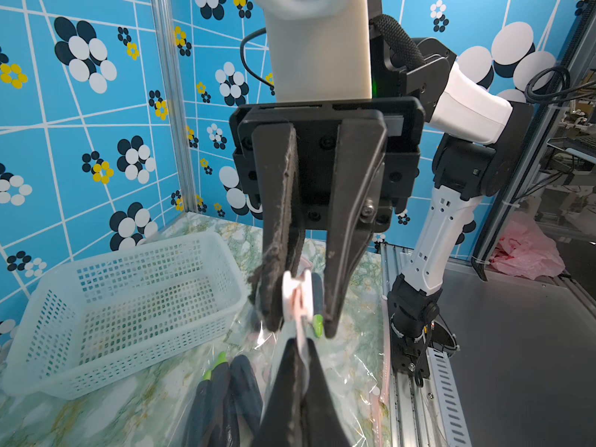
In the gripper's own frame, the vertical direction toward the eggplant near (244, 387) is down.
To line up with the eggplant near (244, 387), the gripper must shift left.
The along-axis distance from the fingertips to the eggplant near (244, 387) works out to 19cm.
